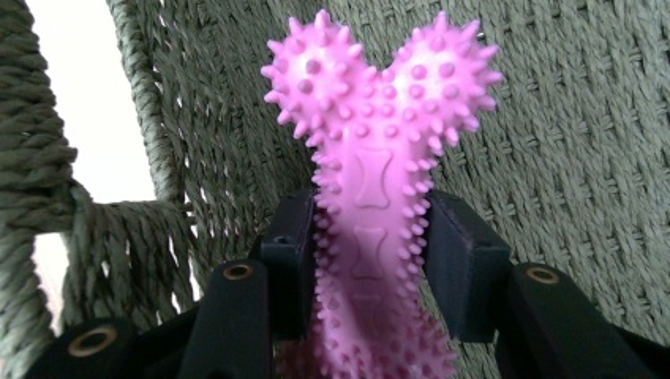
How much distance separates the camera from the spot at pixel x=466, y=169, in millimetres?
152 mm.
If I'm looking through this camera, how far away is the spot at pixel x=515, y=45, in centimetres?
14.7 cm.
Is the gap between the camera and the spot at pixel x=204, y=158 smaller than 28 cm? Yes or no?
Yes.
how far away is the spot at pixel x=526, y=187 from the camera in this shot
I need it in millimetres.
149 mm.
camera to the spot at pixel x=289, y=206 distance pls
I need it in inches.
3.5 in.
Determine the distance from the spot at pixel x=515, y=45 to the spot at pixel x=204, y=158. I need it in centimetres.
13.7 cm.
